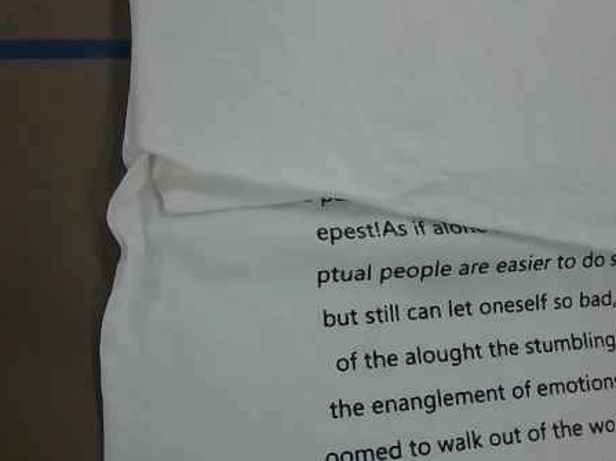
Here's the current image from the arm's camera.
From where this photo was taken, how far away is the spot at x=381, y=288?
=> Close to 33.2 centimeters.
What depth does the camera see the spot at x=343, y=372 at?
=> Roughly 31.9 centimeters.
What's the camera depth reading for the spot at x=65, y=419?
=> 28.1 centimeters from the camera.
